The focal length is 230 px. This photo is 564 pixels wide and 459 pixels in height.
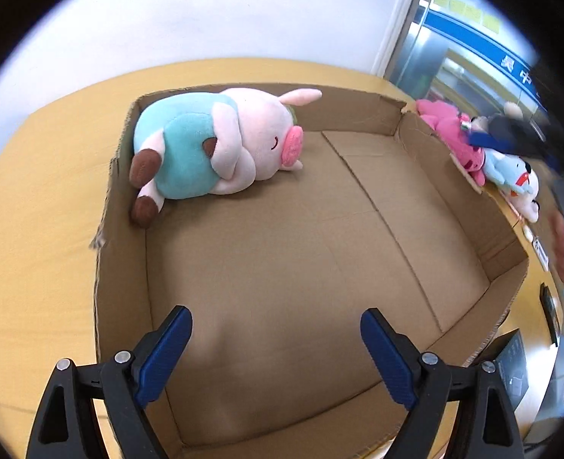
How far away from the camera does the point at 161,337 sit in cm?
7.7

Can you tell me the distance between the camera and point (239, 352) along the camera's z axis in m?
0.142

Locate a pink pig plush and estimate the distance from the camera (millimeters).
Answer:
(232,143), 155 millimeters

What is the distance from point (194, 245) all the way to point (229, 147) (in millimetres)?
83

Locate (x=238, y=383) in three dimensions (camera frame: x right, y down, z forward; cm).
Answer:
(-2.8, 10.2, 12.9)

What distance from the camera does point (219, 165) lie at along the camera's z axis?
161 mm

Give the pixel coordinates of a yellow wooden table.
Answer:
(34, 215)

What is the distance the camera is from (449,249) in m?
0.245

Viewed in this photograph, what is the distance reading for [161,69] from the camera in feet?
1.497

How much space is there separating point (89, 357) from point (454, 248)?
408 millimetres

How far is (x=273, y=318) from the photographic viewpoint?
16.1 cm

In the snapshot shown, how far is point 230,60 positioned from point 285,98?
0.523 m

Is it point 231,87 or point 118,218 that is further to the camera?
point 231,87

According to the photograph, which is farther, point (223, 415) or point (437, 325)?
point (437, 325)

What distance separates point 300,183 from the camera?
0.249 metres

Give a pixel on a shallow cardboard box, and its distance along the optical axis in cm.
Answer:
(122,268), 11.6 cm

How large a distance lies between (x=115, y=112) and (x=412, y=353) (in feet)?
1.607

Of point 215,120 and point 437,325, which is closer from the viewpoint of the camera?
point 215,120

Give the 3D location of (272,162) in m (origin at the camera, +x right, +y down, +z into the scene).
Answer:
(-0.008, -0.057, 0.196)

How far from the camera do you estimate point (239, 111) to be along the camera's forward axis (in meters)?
0.162
